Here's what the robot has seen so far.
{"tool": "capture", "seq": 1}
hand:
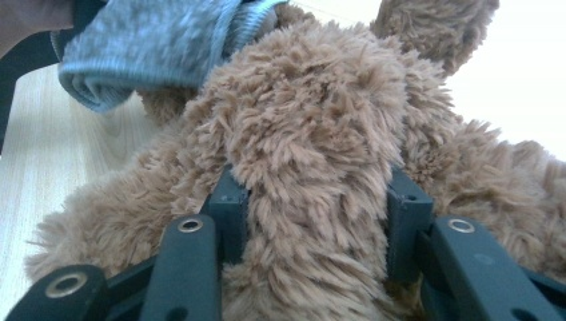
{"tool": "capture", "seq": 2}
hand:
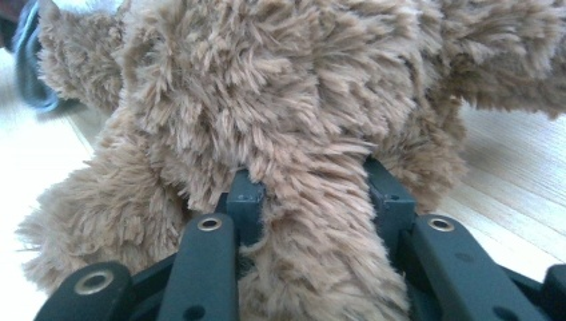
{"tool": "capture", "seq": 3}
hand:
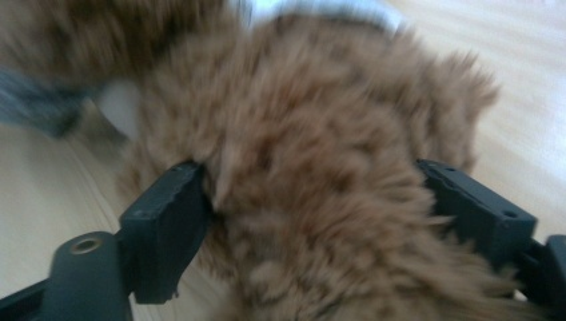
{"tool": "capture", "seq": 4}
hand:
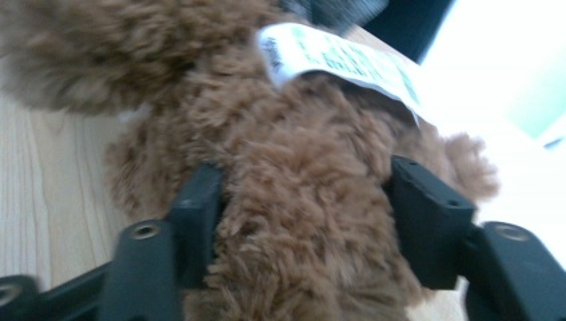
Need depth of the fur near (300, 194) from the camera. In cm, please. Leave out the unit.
7.8
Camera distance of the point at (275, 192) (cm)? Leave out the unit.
7.7
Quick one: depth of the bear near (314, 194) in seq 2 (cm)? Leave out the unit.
7.6
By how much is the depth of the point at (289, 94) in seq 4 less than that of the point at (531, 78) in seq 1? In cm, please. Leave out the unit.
17.3
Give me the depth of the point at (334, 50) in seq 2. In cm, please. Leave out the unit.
7.8
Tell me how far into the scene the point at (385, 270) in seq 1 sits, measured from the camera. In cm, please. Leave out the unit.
7.4
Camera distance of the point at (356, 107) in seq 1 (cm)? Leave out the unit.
8.1
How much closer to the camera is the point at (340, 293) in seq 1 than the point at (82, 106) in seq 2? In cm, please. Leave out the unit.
18.9
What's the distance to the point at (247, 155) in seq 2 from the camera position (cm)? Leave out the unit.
8.1
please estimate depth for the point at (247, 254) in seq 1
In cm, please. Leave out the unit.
7.3
